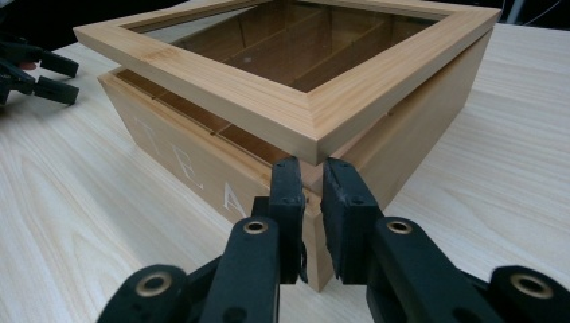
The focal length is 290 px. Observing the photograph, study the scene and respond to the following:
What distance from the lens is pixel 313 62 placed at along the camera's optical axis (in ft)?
1.039

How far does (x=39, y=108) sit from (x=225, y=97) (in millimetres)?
389

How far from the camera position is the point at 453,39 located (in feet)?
0.575

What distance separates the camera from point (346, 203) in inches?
2.91

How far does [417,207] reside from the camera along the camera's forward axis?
8.07 inches

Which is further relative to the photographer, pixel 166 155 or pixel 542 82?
pixel 542 82

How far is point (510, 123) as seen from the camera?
0.258 metres

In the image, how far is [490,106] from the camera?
27.8 cm

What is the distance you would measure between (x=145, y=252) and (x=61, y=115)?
262 millimetres

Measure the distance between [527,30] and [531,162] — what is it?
27.6 cm

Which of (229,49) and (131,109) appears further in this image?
(229,49)

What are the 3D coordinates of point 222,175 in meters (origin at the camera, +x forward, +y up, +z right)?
(0.166, -0.008, -0.035)

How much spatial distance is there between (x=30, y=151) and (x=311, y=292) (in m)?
0.325

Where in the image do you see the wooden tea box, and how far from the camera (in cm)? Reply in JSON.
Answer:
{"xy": [202, 175], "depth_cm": 19.5}

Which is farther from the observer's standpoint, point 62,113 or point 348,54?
point 62,113

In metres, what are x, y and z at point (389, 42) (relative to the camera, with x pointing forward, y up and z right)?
(0.270, 0.111, 0.098)

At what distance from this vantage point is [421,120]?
0.182 m

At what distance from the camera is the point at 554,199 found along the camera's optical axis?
198 millimetres
